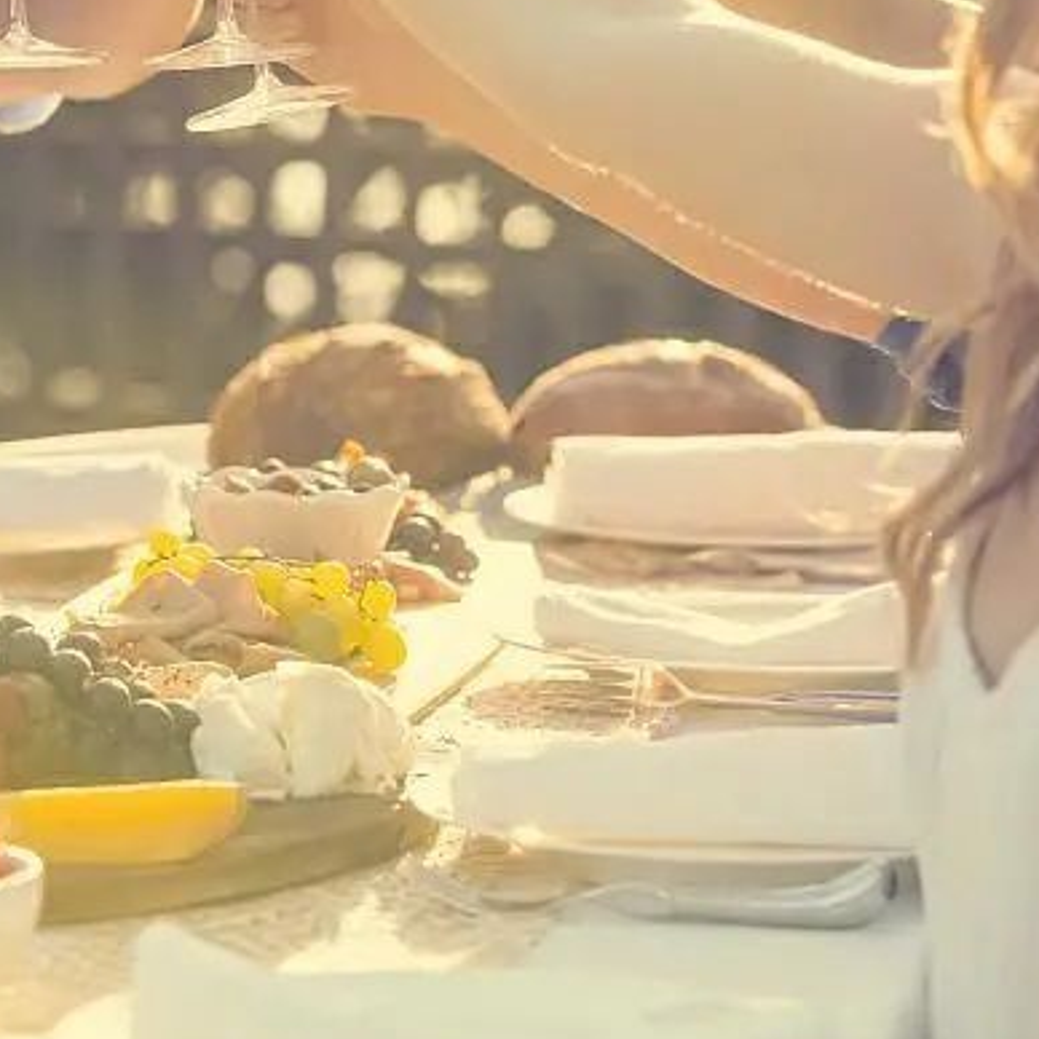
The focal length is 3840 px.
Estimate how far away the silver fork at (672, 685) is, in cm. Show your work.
Endpoints: (502, 675), (894, 707)
True size ≈ 29.1 cm
Size in the image = √((894 - 502)² + (707 - 675)²) = 393 px
Distance = focal length × true size / size in the image = 3840 × 29.1 / 393 = 284.3 cm
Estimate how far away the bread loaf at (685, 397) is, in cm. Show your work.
Endpoints: (510, 437), (808, 393)
True size ≈ 32.6 cm
Size in the image = √((808 - 510)² + (437 - 393)²) = 301 px
Distance = focal length × true size / size in the image = 3840 × 32.6 / 301 = 415.9 cm
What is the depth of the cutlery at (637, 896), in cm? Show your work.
Endpoints: (432, 881), (911, 887)
True size ≈ 28.5 cm
Size in the image = √((911 - 432)² + (887 - 881)²) = 479 px
Distance = focal length × true size / size in the image = 3840 × 28.5 / 479 = 228.5 cm
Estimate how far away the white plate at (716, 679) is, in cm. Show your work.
Endpoints: (552, 661), (899, 684)
True size ≈ 25.7 cm
Size in the image = √((899 - 552)² + (684 - 661)²) = 348 px
Distance = focal length × true size / size in the image = 3840 × 25.7 / 348 = 283.6 cm
